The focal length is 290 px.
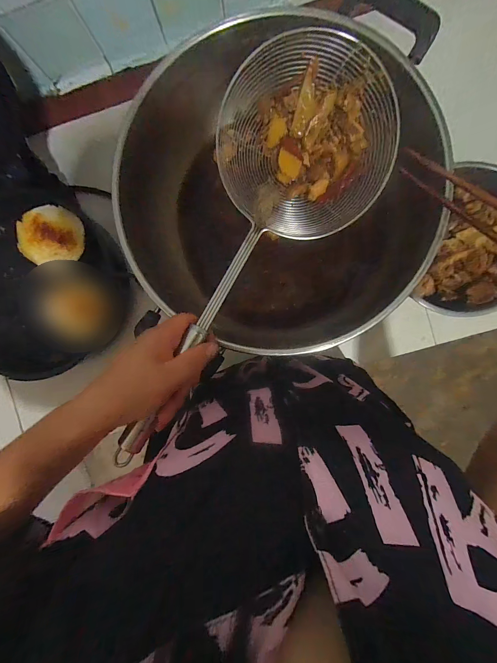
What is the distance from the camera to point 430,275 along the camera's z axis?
448 millimetres

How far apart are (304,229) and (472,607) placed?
30.9cm

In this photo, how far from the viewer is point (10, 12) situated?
0.359 meters

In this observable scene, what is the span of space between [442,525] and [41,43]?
0.699 meters

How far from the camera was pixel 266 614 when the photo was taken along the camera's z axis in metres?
0.127

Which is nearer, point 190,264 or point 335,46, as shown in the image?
point 335,46

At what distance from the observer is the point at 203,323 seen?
0.860ft

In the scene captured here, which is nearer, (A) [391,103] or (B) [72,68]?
(A) [391,103]

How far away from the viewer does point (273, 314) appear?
395mm

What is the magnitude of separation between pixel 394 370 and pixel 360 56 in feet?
4.431

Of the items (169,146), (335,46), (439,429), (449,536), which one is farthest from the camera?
(439,429)

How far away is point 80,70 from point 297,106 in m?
0.395

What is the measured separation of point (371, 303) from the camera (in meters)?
0.370

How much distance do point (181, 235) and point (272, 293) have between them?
0.161m

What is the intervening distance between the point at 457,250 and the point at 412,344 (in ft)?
0.565

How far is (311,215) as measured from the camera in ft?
1.045

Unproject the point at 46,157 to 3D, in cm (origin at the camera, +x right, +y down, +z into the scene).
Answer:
(-36.8, -31.8, 52.4)

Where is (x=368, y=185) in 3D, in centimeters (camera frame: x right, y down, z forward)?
(12.5, -15.1, 29.7)

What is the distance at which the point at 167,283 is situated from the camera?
33.8 centimetres

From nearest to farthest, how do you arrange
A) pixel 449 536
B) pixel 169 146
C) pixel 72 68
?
1. pixel 449 536
2. pixel 169 146
3. pixel 72 68

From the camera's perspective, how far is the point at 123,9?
0.398 meters

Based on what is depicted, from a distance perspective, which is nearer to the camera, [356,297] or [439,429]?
[356,297]

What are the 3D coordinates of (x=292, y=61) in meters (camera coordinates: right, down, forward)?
(0.042, -0.254, 0.270)
